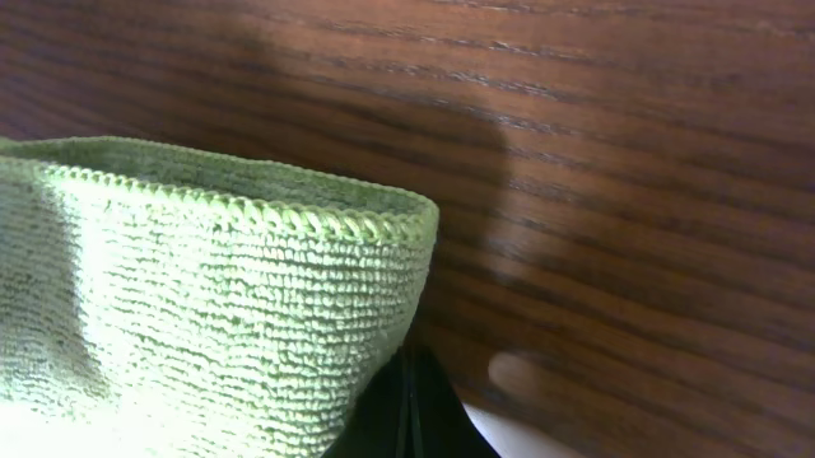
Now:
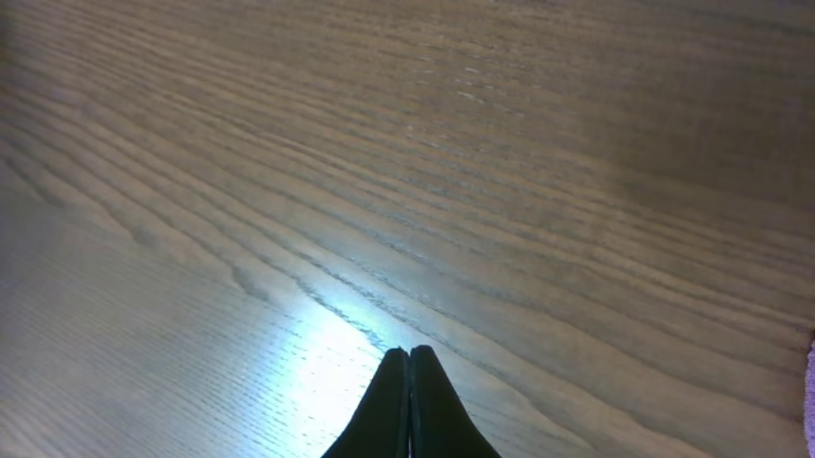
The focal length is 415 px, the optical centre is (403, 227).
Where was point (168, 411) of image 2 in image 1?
out of view
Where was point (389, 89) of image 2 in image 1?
[510, 39]
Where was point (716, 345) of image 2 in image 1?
out of view
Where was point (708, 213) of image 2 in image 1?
out of view
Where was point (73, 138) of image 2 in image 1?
out of view
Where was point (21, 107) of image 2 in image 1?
out of view
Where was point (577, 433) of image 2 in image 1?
out of view
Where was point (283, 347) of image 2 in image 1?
out of view
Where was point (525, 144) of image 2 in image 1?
out of view
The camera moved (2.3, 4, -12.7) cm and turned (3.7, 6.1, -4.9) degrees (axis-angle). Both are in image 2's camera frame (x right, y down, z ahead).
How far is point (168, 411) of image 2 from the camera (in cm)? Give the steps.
Match in image 1: out of view, so can't triangulate
Depth by eye ~ 26.0 cm
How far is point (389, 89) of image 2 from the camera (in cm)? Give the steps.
Match in image 1: (510, 39)
Lens distortion: small
Without the rotation = (510, 39) rotated by (-3.7, -6.1, 4.9) degrees = (476, 82)
Parallax in x = 476 - 389 = 87 px
Pixels from centre = 476 - 403 = 73 px
Depth = (focal length * move right - pixels from centre * move ahead) / parallax = (415 * 2.3 - 73 * (-12.7)) / 87 = (954.5 - (-927.1)) / 87 = 1881.6 / 87 = 21.6 cm
